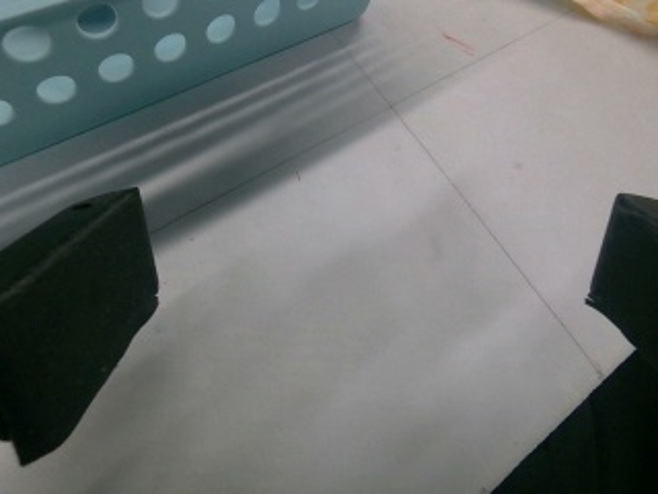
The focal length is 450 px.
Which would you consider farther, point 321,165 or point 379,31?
point 379,31

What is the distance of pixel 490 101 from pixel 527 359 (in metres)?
0.091

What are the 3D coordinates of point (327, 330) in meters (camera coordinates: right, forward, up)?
(0.000, 0.124, -0.023)

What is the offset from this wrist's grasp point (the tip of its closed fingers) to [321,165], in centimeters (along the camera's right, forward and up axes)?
(-1.0, 3.4, 2.1)

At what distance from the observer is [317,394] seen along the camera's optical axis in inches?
4.65

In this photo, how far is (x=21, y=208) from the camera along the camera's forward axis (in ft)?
0.402

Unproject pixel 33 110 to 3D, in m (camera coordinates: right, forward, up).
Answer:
(-0.073, 0.113, 0.034)

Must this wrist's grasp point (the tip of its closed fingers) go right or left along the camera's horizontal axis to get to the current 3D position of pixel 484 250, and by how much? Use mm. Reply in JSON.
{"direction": "right", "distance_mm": 41}

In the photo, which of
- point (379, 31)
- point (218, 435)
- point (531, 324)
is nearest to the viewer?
point (218, 435)

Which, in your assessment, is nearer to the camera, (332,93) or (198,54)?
(198,54)

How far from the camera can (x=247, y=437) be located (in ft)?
0.369

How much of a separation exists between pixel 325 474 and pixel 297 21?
5.23 inches

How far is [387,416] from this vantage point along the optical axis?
0.119 m

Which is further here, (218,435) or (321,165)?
(321,165)

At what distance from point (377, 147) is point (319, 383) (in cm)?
7.7

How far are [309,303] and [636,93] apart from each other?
6.19 inches

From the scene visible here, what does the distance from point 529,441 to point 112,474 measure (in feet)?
0.353

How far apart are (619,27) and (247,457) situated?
8.63 inches

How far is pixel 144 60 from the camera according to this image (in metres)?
0.120

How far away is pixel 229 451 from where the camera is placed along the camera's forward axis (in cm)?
11.1

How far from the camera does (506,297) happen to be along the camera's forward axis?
0.443 ft

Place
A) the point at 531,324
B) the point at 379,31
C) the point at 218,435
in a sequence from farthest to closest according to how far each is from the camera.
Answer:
the point at 379,31 → the point at 531,324 → the point at 218,435

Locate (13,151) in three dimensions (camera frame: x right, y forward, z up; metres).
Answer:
(-0.085, 0.122, 0.026)

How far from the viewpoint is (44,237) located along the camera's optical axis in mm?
67

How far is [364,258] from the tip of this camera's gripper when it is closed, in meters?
0.027

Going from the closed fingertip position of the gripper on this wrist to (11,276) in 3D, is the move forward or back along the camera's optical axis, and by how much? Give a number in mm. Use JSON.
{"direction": "back", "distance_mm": 49}

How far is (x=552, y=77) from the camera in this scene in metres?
0.169
